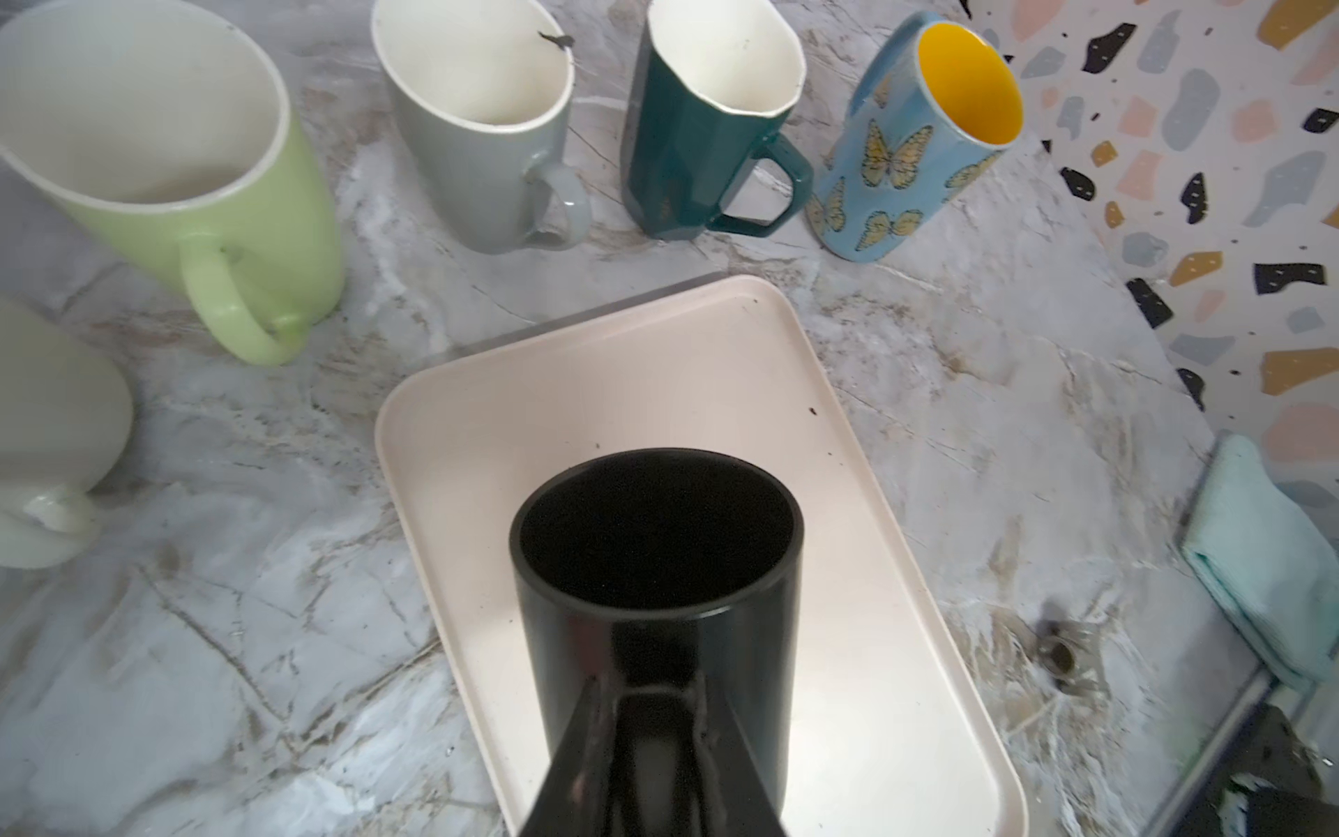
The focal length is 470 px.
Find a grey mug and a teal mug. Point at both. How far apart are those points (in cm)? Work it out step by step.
Grey mug: pixel (469, 181), depth ~ 21.8 cm
Teal mug: pixel (672, 167), depth ~ 25.8 cm
Gap across the image ~ 9.9 cm
Depth gap = 25.8 - 21.8 = 4.0 cm
Straight-line distance = sqrt(gap across the image**2 + depth gap**2) = sqrt(9.9**2 + 4.0**2) = 10.7 cm
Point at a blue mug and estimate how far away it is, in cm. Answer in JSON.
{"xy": [883, 167], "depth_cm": 30.1}
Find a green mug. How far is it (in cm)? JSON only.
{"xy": [291, 218], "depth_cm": 18.4}
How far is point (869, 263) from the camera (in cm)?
38.1
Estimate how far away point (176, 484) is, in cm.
21.5
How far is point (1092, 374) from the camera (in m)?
0.43
